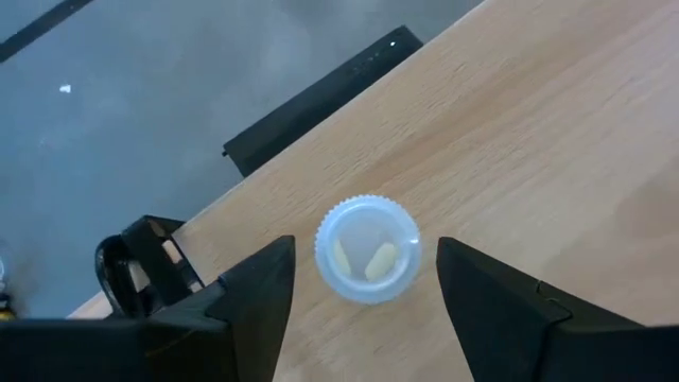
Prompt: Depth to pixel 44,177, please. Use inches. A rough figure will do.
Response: 48 inches.

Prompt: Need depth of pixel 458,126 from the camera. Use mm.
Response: 164 millimetres.

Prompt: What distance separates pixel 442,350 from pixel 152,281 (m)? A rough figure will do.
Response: 0.12 metres.

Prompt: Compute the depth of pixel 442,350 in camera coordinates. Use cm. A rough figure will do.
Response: 15 centimetres.

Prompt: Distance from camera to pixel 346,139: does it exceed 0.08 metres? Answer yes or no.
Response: Yes.

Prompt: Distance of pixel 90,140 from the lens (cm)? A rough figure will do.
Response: 123 centimetres.

